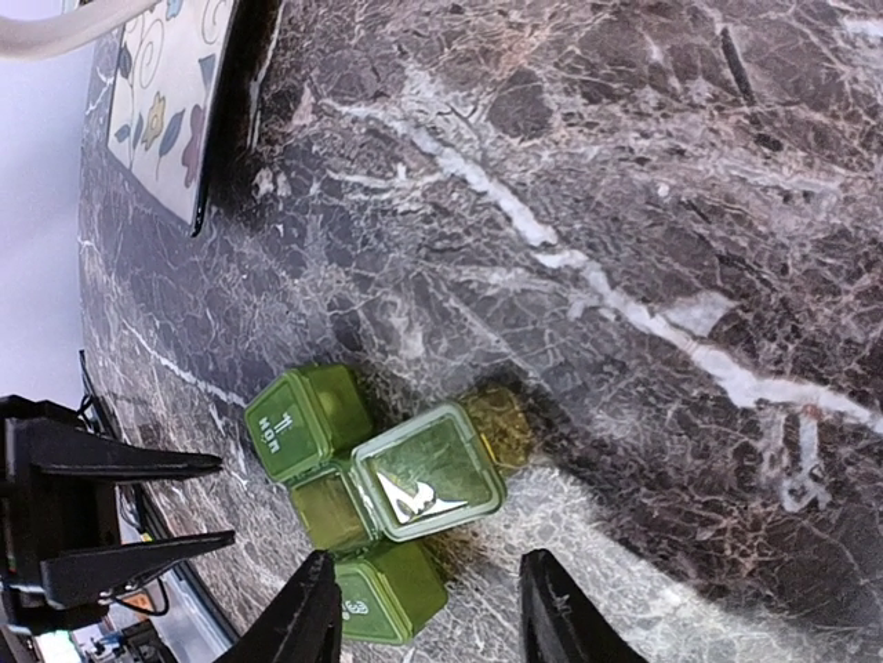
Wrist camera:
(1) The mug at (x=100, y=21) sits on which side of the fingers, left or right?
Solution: Left
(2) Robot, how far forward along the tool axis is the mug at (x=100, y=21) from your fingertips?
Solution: Around 4.0 centimeters
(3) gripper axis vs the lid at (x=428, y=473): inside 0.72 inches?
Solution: Yes
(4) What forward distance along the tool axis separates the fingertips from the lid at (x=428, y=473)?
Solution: Around 2.4 centimeters
